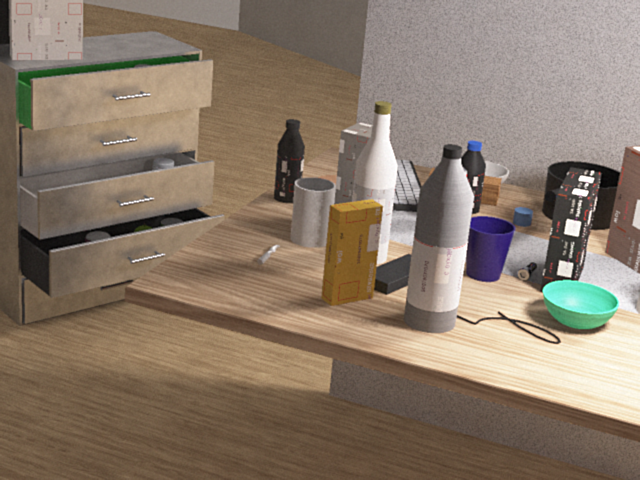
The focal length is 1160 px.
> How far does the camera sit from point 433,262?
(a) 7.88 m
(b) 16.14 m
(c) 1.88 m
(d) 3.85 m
c
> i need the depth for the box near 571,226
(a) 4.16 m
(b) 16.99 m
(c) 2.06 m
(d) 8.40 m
c
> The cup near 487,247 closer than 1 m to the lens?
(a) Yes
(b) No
b
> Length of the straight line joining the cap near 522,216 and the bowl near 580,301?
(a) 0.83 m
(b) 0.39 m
b
